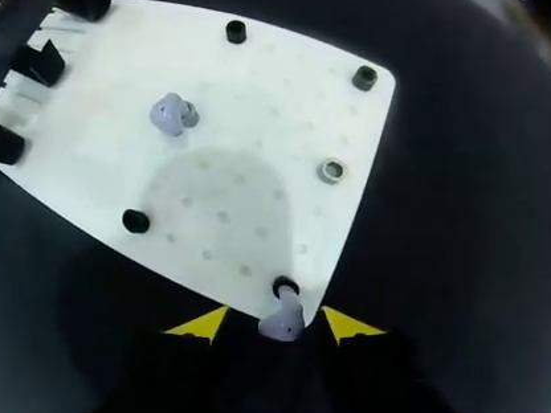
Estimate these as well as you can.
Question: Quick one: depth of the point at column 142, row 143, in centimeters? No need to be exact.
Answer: The point at column 142, row 143 sits about 14 centimeters away.

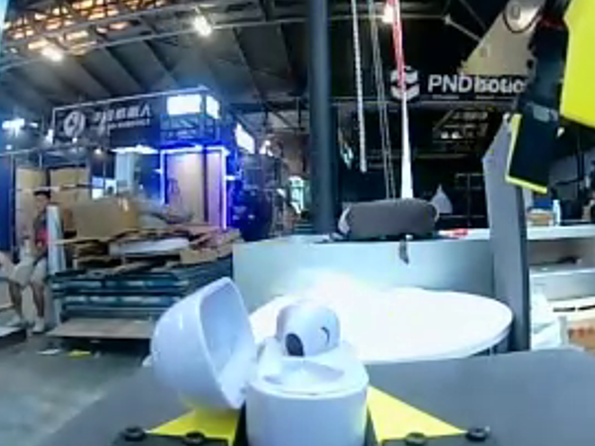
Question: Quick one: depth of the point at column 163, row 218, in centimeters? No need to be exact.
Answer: The point at column 163, row 218 sits about 329 centimeters away.

